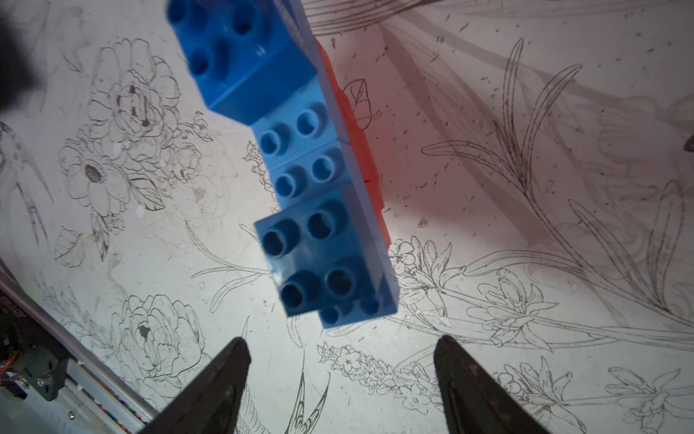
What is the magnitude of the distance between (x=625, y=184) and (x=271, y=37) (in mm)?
180

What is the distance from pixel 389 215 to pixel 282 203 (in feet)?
0.29

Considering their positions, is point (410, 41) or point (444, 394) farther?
point (410, 41)

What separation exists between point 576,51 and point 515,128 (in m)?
0.04

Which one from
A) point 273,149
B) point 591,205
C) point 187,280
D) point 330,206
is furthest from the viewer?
point 187,280

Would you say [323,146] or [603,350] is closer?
[323,146]

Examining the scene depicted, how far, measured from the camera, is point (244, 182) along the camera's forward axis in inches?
7.47

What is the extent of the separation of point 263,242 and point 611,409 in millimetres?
215

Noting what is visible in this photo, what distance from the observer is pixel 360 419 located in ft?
0.61

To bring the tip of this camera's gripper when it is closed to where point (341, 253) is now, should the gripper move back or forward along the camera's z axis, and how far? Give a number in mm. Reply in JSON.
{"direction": "back", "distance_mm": 25}

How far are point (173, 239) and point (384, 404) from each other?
217mm

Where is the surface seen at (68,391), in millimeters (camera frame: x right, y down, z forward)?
(-327, 201, 291)

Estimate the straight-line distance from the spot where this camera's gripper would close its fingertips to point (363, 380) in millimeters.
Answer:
111

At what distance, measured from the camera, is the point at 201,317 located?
22.0 centimetres

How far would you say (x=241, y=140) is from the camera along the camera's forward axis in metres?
0.19

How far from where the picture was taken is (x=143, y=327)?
0.24 meters

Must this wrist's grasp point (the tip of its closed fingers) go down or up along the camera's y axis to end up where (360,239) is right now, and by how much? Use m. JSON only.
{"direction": "up", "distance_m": 0.043}

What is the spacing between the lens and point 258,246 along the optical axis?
0.19m

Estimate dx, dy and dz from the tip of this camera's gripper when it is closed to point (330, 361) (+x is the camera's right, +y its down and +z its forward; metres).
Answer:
(-0.009, 0.057, 0.093)

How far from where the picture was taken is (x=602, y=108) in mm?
125

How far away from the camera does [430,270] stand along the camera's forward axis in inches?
6.26

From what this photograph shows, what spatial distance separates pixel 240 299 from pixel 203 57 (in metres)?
0.18

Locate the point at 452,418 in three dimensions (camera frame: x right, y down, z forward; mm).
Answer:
(38, 66, 83)

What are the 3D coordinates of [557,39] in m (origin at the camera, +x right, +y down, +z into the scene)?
(0.113, -0.084, 0.126)

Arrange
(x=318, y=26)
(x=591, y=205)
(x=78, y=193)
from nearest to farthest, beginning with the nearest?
(x=591, y=205)
(x=318, y=26)
(x=78, y=193)

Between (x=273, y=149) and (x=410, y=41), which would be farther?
(x=410, y=41)

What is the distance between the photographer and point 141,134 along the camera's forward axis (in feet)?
0.70
